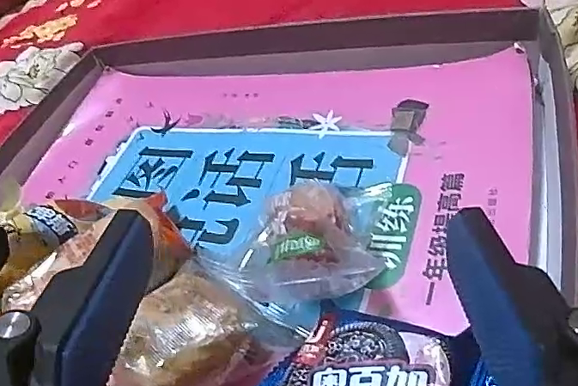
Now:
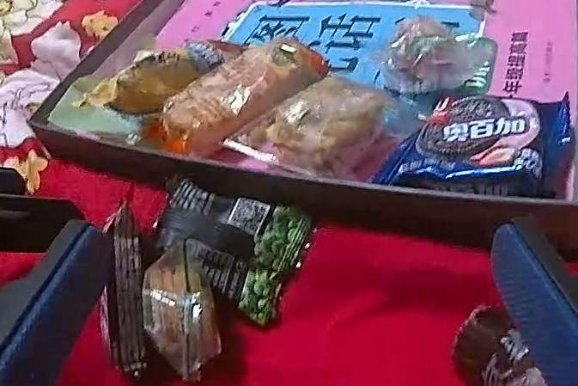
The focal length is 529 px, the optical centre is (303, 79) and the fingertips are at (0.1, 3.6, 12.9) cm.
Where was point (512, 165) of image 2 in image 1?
out of view
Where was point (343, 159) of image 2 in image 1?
out of view
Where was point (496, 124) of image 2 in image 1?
[387, 375]
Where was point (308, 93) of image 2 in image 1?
[148, 306]
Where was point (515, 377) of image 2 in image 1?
out of view
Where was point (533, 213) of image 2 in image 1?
out of view
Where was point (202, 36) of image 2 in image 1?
[66, 185]
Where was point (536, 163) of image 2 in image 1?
out of view
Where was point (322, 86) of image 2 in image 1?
[167, 294]
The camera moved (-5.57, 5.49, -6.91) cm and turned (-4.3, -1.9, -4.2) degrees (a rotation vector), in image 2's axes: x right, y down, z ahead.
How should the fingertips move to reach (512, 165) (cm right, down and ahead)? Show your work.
Same point in image 1: out of view, so can't triangulate
Depth ≈ 18.0 cm
Right of the camera ≈ 7.6 cm
Down from the camera ≈ 3.1 cm
From the fingertips = (right, down, depth) − fingertips = (7.6, 3.1, 18.0) − (0.1, 3.6, 12.9) = (7.5, -0.5, 5.1) cm
Between the fingers? no
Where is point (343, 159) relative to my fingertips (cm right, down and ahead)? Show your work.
Same point in image 1: out of view, so can't triangulate
Depth ≈ 22.2 cm
Right of the camera = (x − centre x) × depth ÷ focal length = (343 − 303) × 22.2 ÷ 529 = 1.7 cm
Down from the camera = (y − centre y) × depth ÷ focal length = (159 − 79) × 22.2 ÷ 529 = 3.4 cm
From the fingertips = (right, down, depth) − fingertips = (1.7, 3.4, 22.2) − (0.1, 3.6, 12.9) = (1.6, -0.2, 9.3) cm
Between the fingers? no
